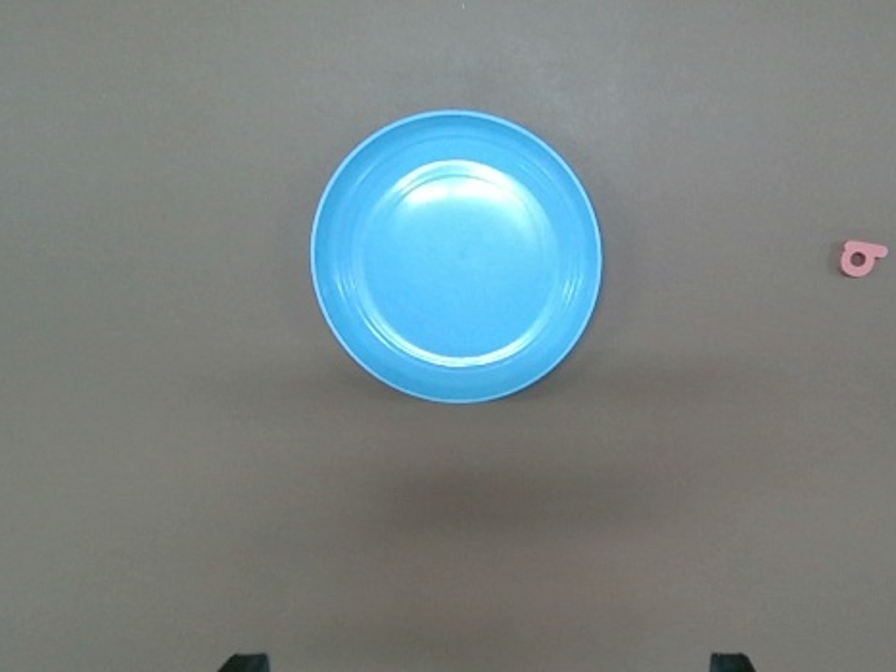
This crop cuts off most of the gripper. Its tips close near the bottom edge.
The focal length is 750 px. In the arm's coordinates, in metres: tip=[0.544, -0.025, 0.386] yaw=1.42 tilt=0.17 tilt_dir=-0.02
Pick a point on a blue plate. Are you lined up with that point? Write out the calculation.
Blue plate: pixel (453, 227)
Where the gripper would land: (512, 341)
Gap right in the picture: about -0.039 m
Gap up in the picture: about 0.081 m
Picture right, in the arm's axes = (cos(yaw), sin(yaw)) = (cos(1.42), sin(1.42)) = (0.150, 0.989)
Picture up, in the arm's axes = (-sin(yaw), cos(yaw)) = (-0.989, 0.150)
Move = gap right * picture right + gap up * picture up = -0.039 * (0.150, 0.989) + 0.081 * (-0.989, 0.150) = (-0.086, -0.026) m
Goal = tip + move = (0.544, -0.025) + (-0.086, -0.026) = (0.458, -0.051) m
Length of the move = sqrt((-0.086)^2 + (-0.026)^2) = 0.090 m
Lined up (within 0.02 m)? 0.090 >= 0.02, so no
